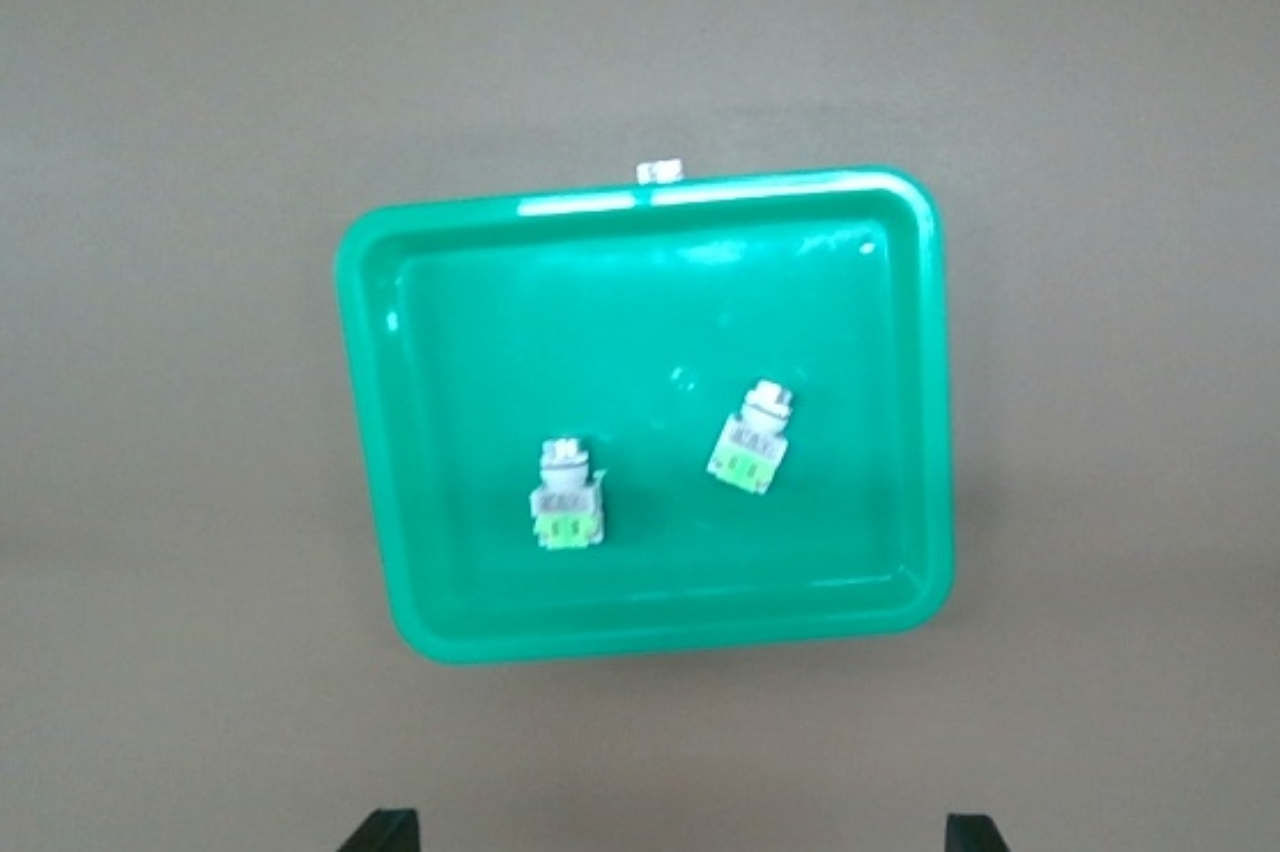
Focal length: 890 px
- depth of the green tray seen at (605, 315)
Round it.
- about 52 cm
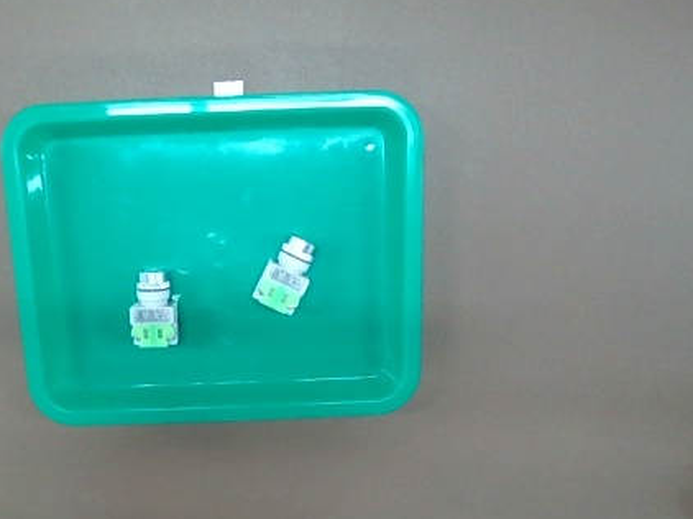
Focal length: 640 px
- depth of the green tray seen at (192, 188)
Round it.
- about 53 cm
